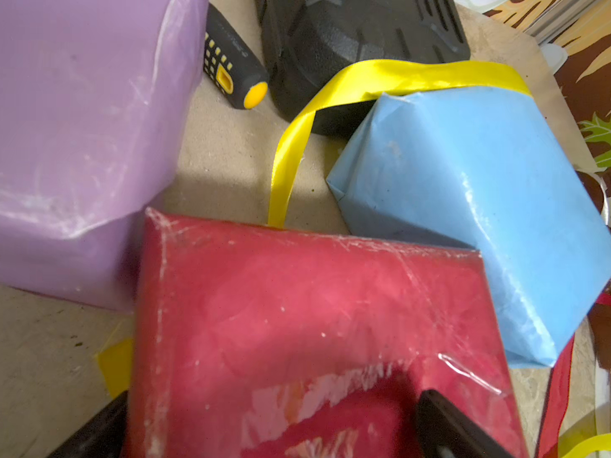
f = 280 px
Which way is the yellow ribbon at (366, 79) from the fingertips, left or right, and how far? 1.7 inches to the right
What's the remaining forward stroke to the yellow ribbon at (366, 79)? 4.0 inches
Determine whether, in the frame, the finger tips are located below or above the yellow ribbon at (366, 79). below
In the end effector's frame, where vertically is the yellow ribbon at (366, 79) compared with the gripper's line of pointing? 3.8 inches up
